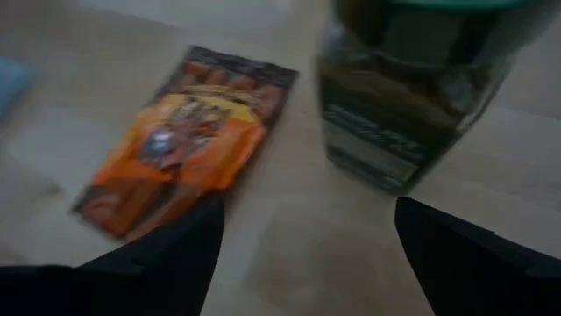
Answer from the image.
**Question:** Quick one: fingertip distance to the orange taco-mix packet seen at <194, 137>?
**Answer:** 7.9 centimeters

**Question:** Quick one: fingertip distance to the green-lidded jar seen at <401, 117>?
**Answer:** 4.9 centimeters

